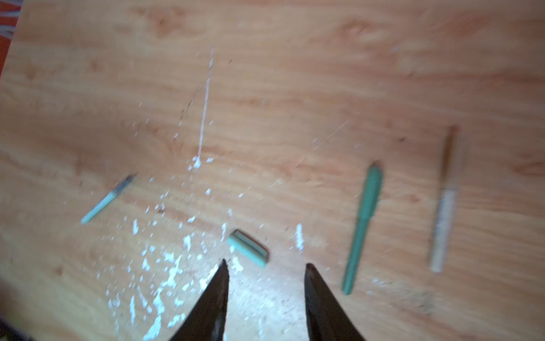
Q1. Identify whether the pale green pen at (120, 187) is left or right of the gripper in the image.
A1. left

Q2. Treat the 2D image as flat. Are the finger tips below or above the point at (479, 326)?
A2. above

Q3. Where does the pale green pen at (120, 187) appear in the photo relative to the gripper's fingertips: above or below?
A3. above

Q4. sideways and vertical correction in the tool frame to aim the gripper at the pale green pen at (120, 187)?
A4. 0.233 metres to the left, then 0.082 metres down

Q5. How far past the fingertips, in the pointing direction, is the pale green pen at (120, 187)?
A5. 0.201 metres

